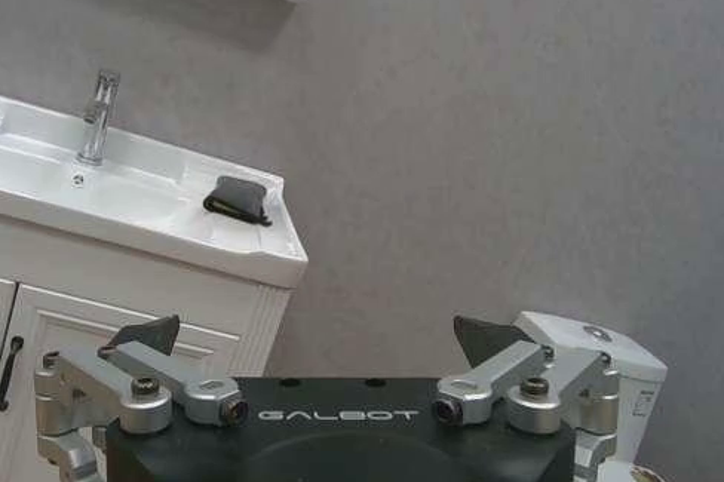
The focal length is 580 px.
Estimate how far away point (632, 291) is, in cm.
145.4
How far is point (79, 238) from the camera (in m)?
0.783
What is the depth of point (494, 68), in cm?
127.9
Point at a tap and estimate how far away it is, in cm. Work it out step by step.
Pixel: (97, 111)
Endpoints: (87, 164), (107, 69)
Apparent size = √((107 − 87)² + (164 − 69)²) = 97 px
True size ≈ 19.1 cm
Distance from the camera = focal length × true size ÷ apparent size = 580 × 19.1 ÷ 97 = 114.2 cm
